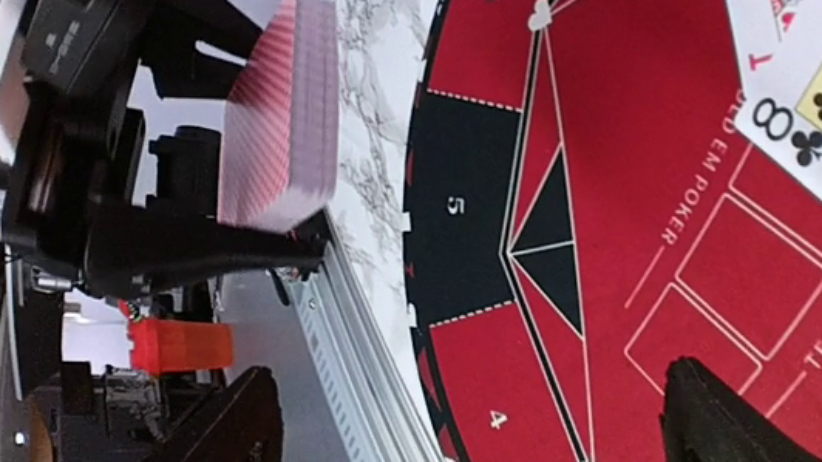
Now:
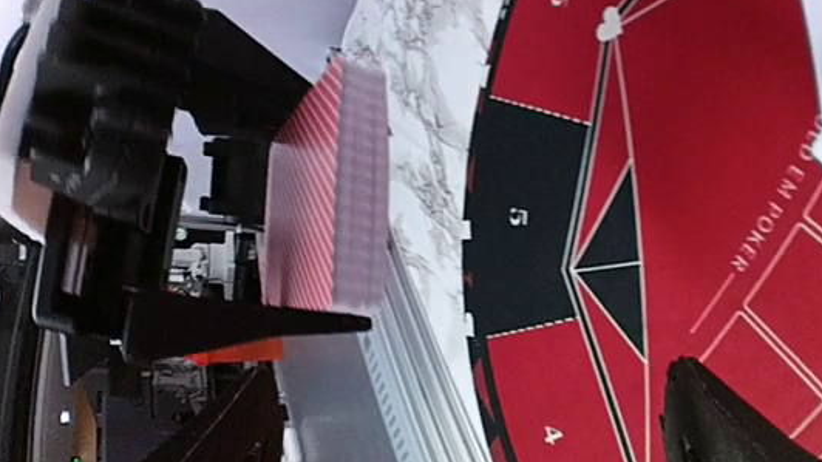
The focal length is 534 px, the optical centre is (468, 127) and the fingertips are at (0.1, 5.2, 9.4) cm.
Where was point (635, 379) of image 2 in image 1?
[574, 357]
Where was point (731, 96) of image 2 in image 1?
[656, 77]
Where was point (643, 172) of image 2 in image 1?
[573, 154]
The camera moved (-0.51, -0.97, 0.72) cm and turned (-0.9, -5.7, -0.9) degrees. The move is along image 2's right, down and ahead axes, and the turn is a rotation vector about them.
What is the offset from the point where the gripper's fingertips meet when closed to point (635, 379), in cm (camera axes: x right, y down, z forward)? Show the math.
Same point in image 1: (574, 357)
Lens distortion: too large to triangulate
Estimated depth ≈ 19.3 cm
Right of the camera ≈ 6.8 cm
Down from the camera ≈ 10.2 cm
From the fingertips = (right, down, depth) − fingertips = (6.8, 10.2, 19.3) − (0.1, 5.2, 9.4) = (6.7, 5.0, 9.9) cm
Would closing now pinch that exact spot? no
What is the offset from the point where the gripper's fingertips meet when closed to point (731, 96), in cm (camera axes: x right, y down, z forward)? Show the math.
Same point in image 1: (656, 77)
Lens distortion: noticeable, but triangulation still works here
Corrected for the turn = (656, 77) rotated by (0.9, 5.7, 0.9) degrees = (719, 70)
Parallax in y = 70 − 96 = -26 px
Pixels from centre = 70 − 127 = -57 px
Depth = (focal length × move down − pixels from centre × move ahead) ÷ parallax = (534 × (-0.97) − (-57) × 0.72) ÷ (-26) = (-517.98 − (-41.04)) ÷ (-26) = -476.94 ÷ (-26) = 18.3 cm
Right of the camera ≈ 9.8 cm
Down from the camera ≈ -1.1 cm
From the fingertips = (right, down, depth) − fingertips = (9.8, -1.1, 18.3) − (0.1, 5.2, 9.4) = (9.7, -6.3, 8.9) cm
Would closing now pinch that exact spot? no
